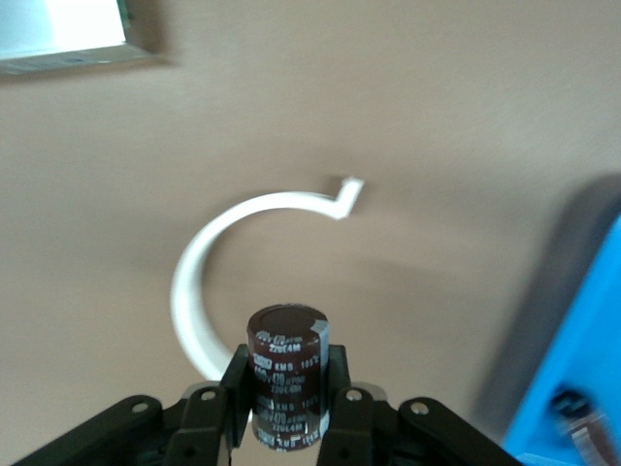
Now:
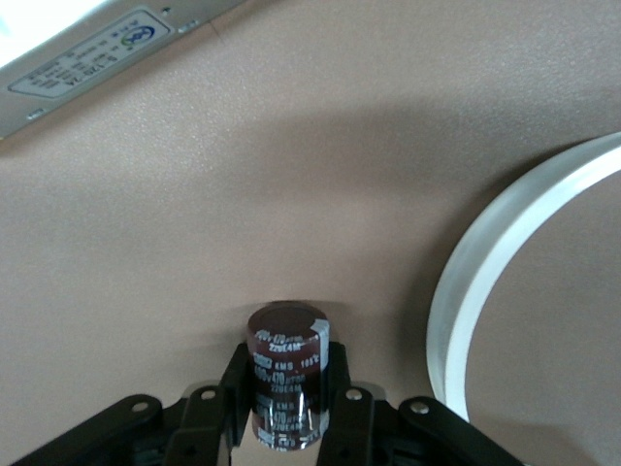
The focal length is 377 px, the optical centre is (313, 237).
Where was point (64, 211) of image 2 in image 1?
[16, 126]
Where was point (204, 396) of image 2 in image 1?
on the gripper
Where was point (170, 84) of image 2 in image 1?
[91, 84]
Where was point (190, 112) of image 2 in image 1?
[98, 102]
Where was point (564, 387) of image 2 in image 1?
hidden
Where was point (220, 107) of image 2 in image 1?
[114, 106]
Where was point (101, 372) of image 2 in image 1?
[11, 221]
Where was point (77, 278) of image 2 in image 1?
[12, 165]
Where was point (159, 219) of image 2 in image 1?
[67, 151]
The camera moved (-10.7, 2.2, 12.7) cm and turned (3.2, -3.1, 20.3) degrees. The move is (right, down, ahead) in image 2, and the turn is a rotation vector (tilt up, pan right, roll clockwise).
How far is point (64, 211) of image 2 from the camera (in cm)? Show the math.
Same point in image 1: (16, 126)
Lens distortion: small
Without the rotation = (16, 126) rotated by (-3.2, 3.1, -20.3) degrees = (34, 253)
Parallax in y = 253 - 211 = 42 px
Pixels from centre = 253 - 237 = 16 px
Depth = (focal length * move down - pixels from centre * move ahead) / parallax = (377 * 2.2 - 16 * 12.7) / 42 = (829.4 - 203.2) / 42 = 626.2 / 42 = 14.9 cm
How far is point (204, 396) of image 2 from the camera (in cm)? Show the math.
Same point in image 1: it moves with the camera, so can't triangulate
Depth ≈ 11.7 cm
